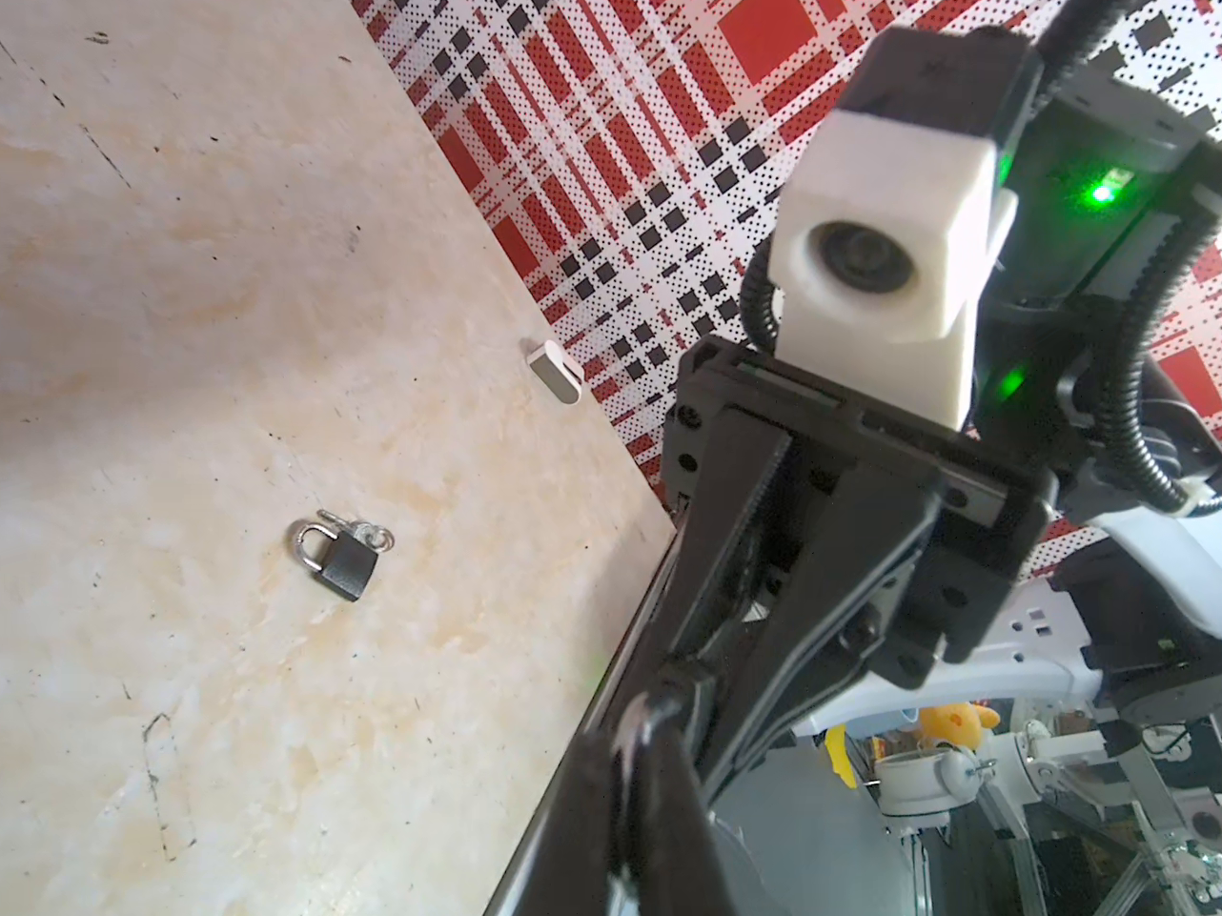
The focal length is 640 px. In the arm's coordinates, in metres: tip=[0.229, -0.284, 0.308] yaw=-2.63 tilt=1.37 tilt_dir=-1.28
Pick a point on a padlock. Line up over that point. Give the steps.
Padlock: pixel (347, 567)
Spot straight below the gripper: below the picture
Offset right in the picture ≈ 0.063 m
Offset up in the picture ≈ 0.188 m
Picture right, in the arm's axes = (cos(yaw), sin(yaw)) = (cos(-2.63), sin(-2.63)) = (-0.872, -0.490)
Picture up, in the arm's axes = (-sin(yaw), cos(yaw)) = (0.490, -0.872)
Move = offset right · picture right + offset up · picture up = 0.063 · (-0.872, -0.490) + 0.188 · (0.490, -0.872) = (0.037, -0.195) m
Goal = tip + move = (0.229, -0.284) + (0.037, -0.195) = (0.266, -0.479) m
Length of the move = √(0.037² + (-0.195)²) = 0.198 m
Lined up before moving (within 0.02 m)? 0.198 ≥ 0.02, so no
